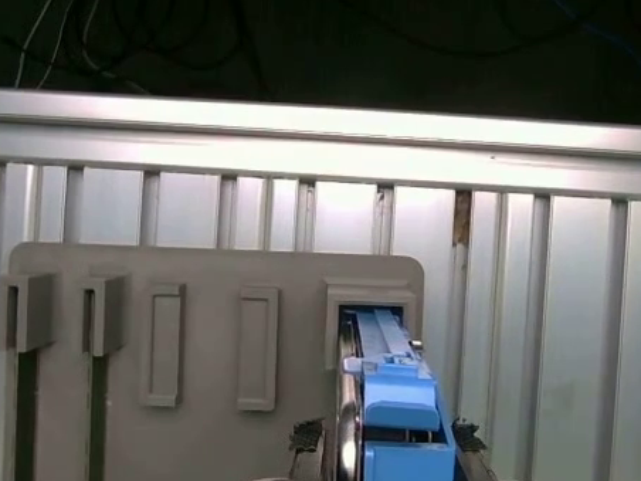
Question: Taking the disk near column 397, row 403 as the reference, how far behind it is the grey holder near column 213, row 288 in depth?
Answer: roughly 14.8 cm

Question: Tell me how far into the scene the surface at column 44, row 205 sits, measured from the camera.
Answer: roughly 29.0 cm

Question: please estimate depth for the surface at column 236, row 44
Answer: roughly 110.7 cm

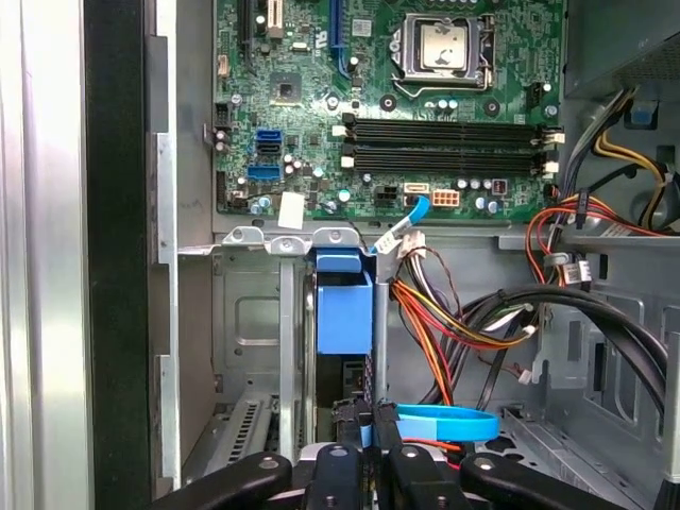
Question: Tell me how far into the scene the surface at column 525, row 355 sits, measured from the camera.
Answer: roughly 32.2 cm

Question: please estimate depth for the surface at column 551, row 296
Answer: roughly 25.0 cm

